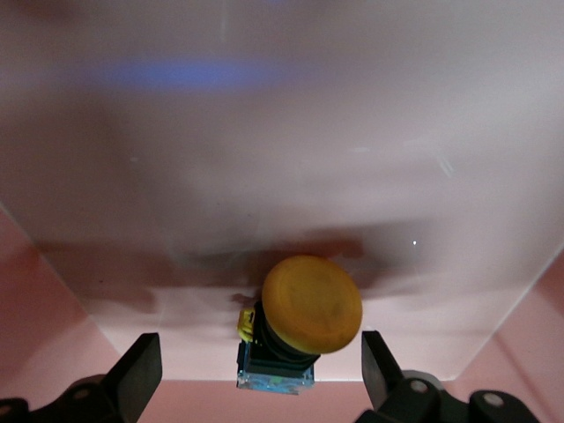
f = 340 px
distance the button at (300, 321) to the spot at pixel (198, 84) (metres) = 0.084
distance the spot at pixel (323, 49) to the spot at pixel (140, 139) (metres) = 0.061
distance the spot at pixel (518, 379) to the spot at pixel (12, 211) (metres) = 0.234
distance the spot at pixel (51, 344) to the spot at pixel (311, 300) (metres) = 0.128
